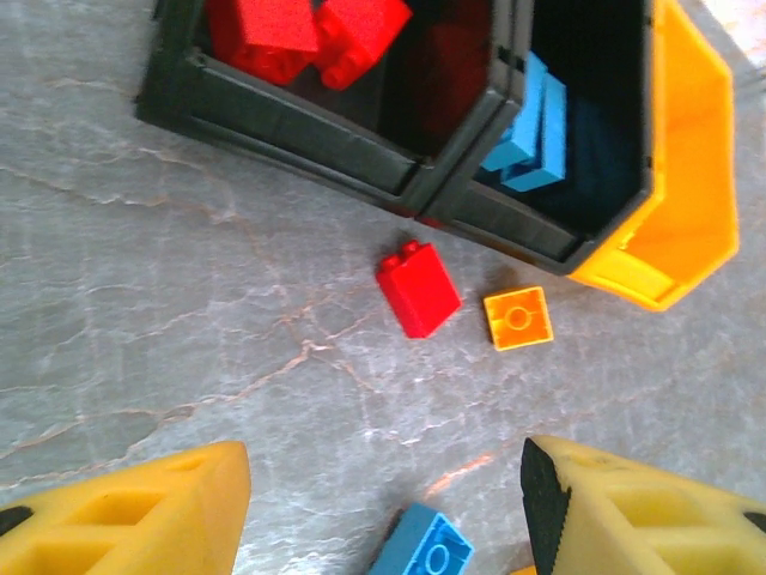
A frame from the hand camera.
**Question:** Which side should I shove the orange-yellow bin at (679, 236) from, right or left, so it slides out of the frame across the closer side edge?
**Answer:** left

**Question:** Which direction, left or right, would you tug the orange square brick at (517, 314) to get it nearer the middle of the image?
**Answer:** left

